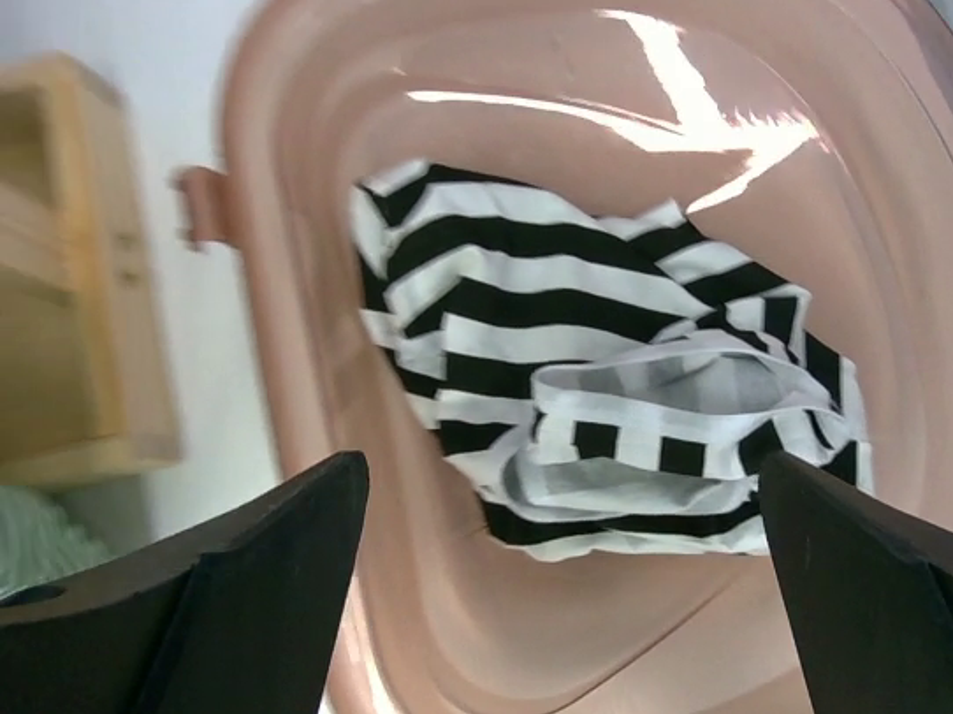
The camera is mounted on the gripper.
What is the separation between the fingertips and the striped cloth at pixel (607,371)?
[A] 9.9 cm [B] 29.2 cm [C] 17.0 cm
[C] 17.0 cm
